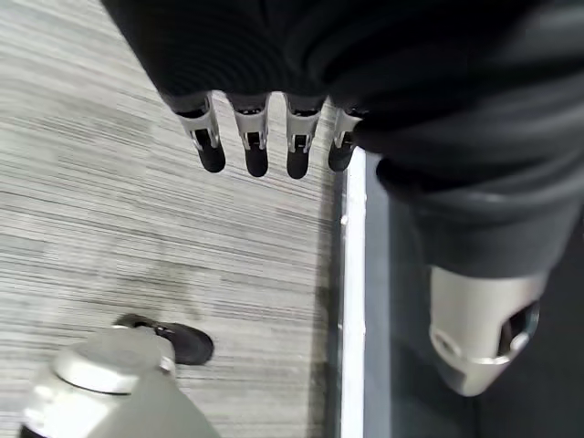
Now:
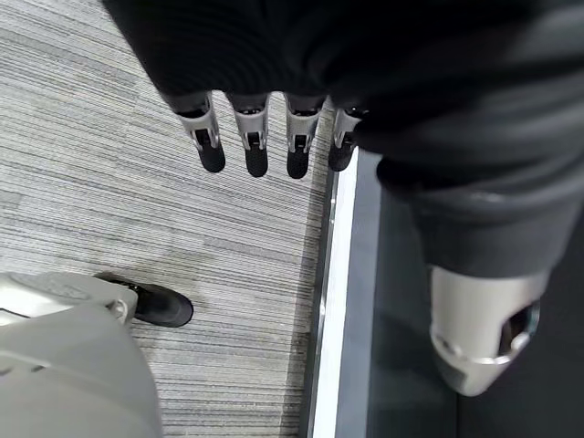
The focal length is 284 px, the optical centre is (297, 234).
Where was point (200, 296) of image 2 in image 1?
[219, 331]
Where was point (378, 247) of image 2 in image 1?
[389, 275]
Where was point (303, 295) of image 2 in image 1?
[318, 324]
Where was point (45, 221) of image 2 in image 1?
[70, 267]
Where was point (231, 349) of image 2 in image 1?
[252, 385]
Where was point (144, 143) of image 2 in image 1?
[162, 186]
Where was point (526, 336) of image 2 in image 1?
on the gripper
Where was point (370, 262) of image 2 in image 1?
[383, 290]
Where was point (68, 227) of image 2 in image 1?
[93, 271]
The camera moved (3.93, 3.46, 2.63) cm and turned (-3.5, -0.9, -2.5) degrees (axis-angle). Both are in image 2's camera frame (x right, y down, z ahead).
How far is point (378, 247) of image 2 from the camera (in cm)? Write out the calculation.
Match in image 1: (389, 275)
Lens distortion: small
With the camera's turn undone = (389, 275) rotated by (3.5, 0.9, 2.5) degrees = (392, 262)
Shift in y = 262 - 247 = 15 px
Pixels from centre = 262 - 234 = 28 px
Depth = (focal length × move down - pixels from centre × move ahead) / shift = (284 × 3.46 - 28 × 2.63) / 15 = (982.64 - 73.64) / 15 = 909 / 15 = 60.6 cm
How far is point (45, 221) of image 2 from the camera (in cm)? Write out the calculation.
Match in image 1: (70, 267)
Lens distortion: small
With the camera's turn undone = (70, 267) rotated by (3.5, 0.9, 2.5) degrees = (77, 240)
Shift in x = 77 - 45 = 32 px
Pixels from centre = 77 - 297 = -220 px
Depth = (focal length × move right - pixels from centre × move ahead) / shift = (284 × 3.93 - (-220) × 2.63) / 32 = (1116.12 - (-578.6)) / 32 = 1694.72 / 32 = 53.0 cm
